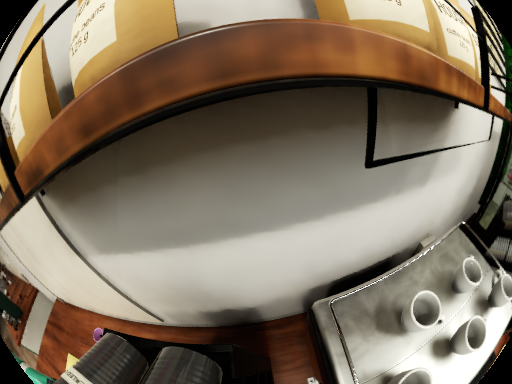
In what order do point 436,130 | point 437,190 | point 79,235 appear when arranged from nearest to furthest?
1. point 436,130
2. point 79,235
3. point 437,190

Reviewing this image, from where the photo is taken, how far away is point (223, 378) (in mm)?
142

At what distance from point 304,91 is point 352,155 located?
0.340 ft

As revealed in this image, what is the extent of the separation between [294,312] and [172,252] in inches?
18.46

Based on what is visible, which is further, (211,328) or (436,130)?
(211,328)

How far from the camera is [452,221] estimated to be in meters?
0.417

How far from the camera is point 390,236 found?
1.068 feet

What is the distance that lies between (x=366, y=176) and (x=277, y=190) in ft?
0.446

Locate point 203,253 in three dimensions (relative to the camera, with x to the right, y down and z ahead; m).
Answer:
(-0.085, 0.099, 0.265)

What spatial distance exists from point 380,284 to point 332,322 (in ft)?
0.369

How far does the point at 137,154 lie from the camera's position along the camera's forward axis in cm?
16.7

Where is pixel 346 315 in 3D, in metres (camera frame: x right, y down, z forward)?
(0.144, 0.197, 0.207)

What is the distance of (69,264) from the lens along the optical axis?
0.831 feet

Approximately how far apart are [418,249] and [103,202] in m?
0.823

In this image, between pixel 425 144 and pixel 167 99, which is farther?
pixel 425 144

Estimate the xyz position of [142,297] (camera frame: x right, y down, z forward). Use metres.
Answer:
(-0.312, 0.290, 0.355)

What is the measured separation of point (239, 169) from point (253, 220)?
0.078 meters

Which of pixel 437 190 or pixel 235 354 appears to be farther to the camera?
pixel 437 190

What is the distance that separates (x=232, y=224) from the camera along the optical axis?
237 millimetres

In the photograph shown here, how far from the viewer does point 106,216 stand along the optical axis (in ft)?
0.673

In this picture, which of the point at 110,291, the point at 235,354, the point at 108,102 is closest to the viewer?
the point at 108,102

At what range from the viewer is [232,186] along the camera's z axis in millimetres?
206

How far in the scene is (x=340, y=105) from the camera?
165 mm
